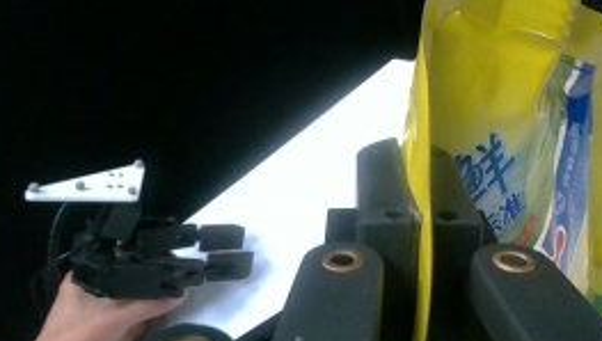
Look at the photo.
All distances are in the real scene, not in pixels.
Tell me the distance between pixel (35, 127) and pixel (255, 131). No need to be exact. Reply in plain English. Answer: Measured point to point, pixel (35, 127) and pixel (255, 131) are 46cm apart.
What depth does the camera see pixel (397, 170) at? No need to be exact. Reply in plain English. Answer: The camera is separated from pixel (397, 170) by 10cm.
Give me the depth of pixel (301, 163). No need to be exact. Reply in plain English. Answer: Relative to the camera, pixel (301, 163) sits at a depth of 56cm.
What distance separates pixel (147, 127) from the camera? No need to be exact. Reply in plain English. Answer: The depth of pixel (147, 127) is 110cm.
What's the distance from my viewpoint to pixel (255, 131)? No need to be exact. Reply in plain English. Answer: In this image, the depth of pixel (255, 131) is roughly 124cm.
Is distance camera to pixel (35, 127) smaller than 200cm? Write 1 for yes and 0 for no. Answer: 1
